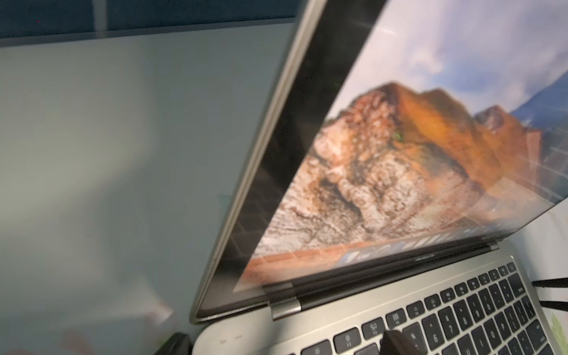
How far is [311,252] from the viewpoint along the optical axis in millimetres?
94

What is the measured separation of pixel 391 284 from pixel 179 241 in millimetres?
121

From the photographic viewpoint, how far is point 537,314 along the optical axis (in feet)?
0.70

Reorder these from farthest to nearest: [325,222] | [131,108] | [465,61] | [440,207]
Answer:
[131,108], [440,207], [325,222], [465,61]

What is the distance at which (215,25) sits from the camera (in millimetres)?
194

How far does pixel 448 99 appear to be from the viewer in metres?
0.06

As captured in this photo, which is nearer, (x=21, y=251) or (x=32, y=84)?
(x=21, y=251)

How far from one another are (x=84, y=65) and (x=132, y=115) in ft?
0.11

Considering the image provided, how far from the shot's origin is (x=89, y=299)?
8.9 centimetres

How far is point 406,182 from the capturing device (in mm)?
82

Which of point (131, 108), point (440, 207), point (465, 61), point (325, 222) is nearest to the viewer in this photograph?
point (465, 61)

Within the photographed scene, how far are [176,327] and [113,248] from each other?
3.7cm

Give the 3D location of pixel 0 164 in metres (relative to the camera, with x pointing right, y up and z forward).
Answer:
(-0.101, 0.004, 0.094)

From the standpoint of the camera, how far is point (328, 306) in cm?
12.6

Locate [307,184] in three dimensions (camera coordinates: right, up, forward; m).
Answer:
(0.006, -0.002, 0.067)

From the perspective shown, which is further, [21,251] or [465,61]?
[21,251]

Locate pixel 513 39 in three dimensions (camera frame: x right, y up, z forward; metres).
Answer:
(0.050, 0.028, 0.058)

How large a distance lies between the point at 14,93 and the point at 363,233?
14.8cm

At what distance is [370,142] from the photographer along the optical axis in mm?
64

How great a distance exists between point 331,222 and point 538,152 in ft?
0.29

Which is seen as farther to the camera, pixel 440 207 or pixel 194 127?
pixel 194 127

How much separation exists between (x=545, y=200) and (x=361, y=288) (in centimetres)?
14.7

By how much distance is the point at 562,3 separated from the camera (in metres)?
0.06
